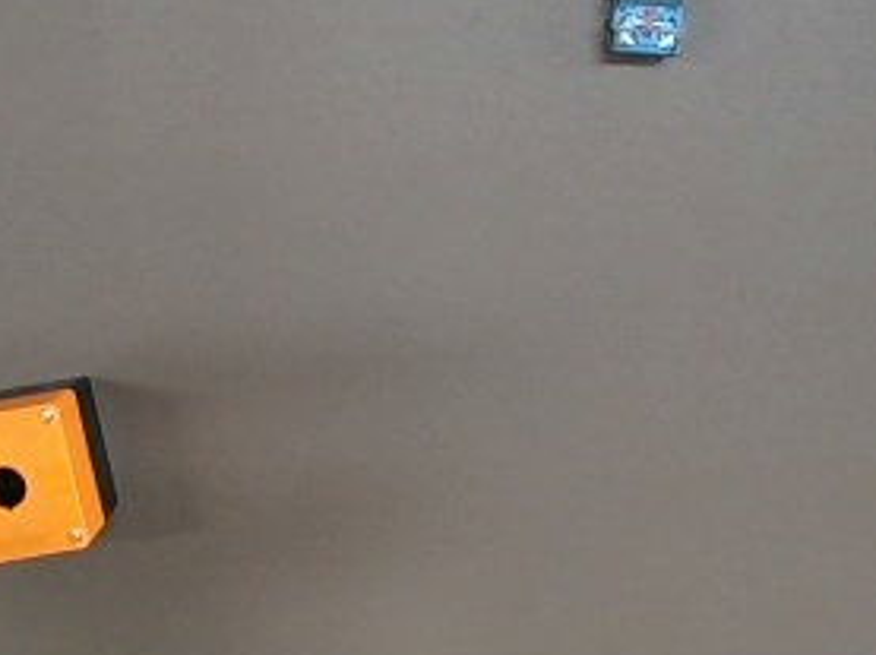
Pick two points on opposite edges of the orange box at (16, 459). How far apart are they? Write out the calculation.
Real span ~ 8.4 cm
Edges: (2, 394), (38, 555)
Apparent span = sqrt((38 - 2)**2 + (555 - 394)**2) = 165 px
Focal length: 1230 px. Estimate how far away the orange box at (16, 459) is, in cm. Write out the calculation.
Distance = focal length * real span / apparent span = 1230 * 8.4 / 165 = 62.6 cm
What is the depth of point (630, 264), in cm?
66.0
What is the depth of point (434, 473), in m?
0.681
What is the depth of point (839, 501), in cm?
68.2
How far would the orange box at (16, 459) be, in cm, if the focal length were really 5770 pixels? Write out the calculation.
Distance = focal length * real span / apparent span = 5770 * 8.4 / 165 = 293.7 cm
